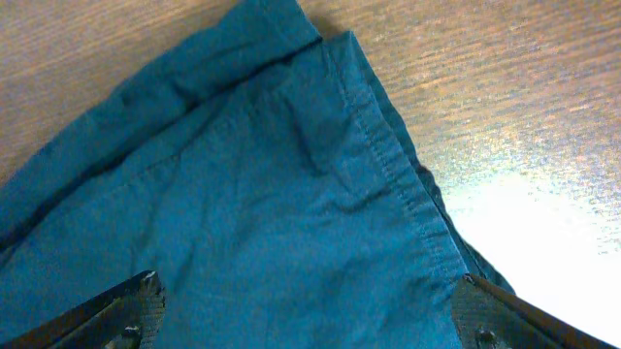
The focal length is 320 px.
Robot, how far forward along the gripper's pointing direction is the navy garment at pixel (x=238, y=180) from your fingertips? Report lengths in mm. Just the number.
80

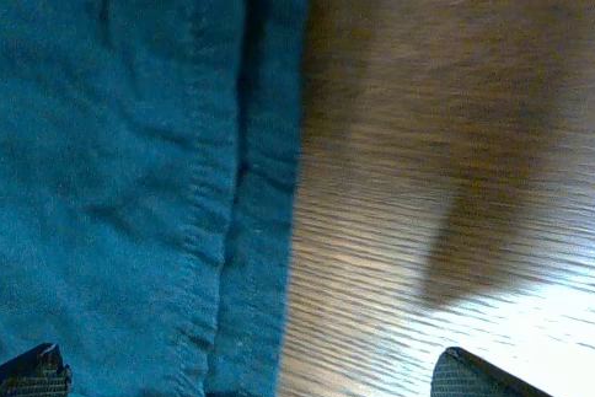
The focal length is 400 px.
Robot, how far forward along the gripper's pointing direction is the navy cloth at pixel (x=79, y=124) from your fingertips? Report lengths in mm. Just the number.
61

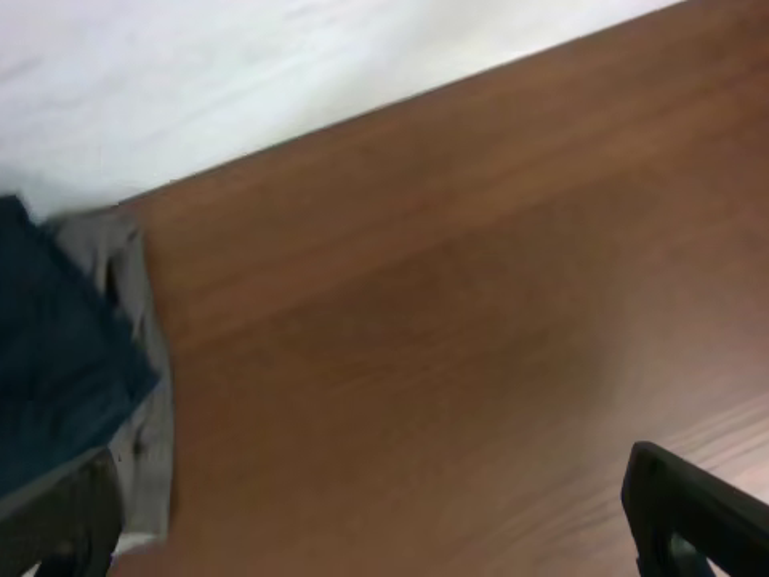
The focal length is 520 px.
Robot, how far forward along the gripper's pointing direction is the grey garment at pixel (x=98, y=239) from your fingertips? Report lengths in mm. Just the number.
317

